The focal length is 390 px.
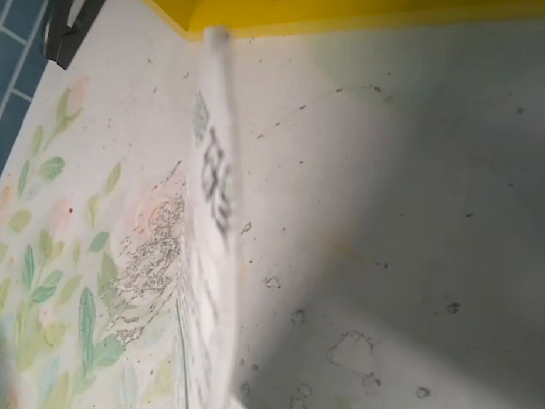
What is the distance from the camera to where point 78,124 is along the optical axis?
15.21 inches

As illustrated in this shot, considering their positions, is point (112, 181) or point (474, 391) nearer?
point (474, 391)

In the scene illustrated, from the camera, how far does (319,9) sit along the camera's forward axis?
25.1cm

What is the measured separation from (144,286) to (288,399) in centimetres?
12.9

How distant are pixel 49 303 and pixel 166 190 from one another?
6.51 inches

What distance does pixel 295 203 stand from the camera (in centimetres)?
23.2

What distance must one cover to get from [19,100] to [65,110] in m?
0.179

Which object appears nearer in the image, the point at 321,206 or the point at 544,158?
the point at 544,158

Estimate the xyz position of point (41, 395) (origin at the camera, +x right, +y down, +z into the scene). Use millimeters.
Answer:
(-199, 156, 304)

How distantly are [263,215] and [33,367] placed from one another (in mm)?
262

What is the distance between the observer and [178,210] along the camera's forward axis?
27.9 centimetres

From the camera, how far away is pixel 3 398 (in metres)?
0.333

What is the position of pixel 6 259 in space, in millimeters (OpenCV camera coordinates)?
(-304, 58, 399)

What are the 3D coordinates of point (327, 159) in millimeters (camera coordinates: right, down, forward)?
(28, -22, 231)

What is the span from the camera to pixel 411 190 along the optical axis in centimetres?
20.5

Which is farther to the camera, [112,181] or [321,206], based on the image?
[112,181]

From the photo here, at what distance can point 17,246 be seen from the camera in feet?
1.283

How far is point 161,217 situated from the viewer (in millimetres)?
286

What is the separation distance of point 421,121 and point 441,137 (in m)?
0.012

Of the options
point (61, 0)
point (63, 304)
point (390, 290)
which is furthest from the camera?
point (61, 0)

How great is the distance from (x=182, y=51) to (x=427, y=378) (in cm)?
27.3

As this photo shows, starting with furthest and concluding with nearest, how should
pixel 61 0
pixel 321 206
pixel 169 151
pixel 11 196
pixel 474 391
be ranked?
pixel 11 196 → pixel 61 0 → pixel 169 151 → pixel 321 206 → pixel 474 391

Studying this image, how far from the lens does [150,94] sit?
333 mm
